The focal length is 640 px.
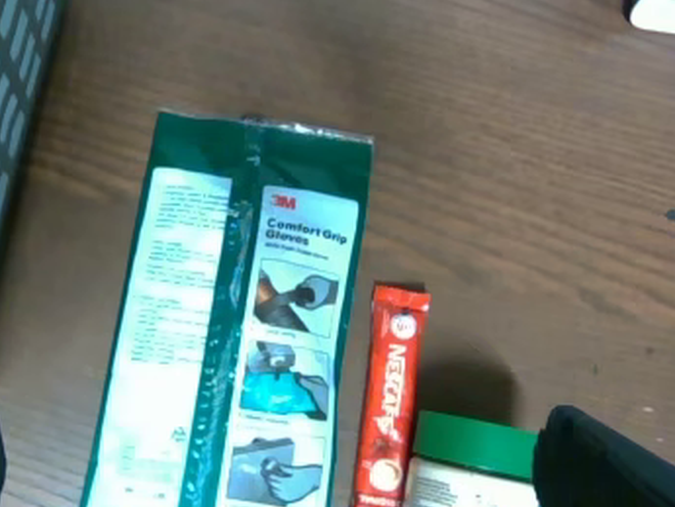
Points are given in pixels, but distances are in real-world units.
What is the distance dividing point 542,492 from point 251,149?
32.2 cm

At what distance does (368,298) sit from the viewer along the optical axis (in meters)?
0.39

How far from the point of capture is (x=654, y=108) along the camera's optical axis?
1.495 ft

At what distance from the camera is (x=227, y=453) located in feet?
1.14

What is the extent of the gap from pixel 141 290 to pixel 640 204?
1.065ft

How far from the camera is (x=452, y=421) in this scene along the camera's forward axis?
13.10 inches

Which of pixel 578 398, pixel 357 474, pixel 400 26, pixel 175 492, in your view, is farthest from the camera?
pixel 400 26

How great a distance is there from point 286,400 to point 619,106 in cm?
30.0

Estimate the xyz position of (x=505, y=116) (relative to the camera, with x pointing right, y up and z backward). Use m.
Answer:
(0.111, 0.092, -0.435)

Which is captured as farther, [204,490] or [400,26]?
[400,26]

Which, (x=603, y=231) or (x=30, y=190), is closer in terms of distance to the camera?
(x=30, y=190)

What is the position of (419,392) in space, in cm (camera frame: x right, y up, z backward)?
(4.7, -8.1, -38.8)

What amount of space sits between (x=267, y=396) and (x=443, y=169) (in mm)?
183

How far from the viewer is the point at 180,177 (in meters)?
0.38

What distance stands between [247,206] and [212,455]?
14.2cm

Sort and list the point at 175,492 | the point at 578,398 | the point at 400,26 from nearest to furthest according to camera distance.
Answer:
the point at 175,492 < the point at 578,398 < the point at 400,26

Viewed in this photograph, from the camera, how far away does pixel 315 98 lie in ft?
1.36

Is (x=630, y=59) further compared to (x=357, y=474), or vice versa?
(x=630, y=59)

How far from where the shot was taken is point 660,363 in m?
0.42

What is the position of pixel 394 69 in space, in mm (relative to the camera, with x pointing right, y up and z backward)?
(37, 124, -429)

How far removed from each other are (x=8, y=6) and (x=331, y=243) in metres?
0.22

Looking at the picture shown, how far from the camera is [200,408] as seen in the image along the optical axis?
35.2cm

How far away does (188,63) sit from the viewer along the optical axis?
405mm
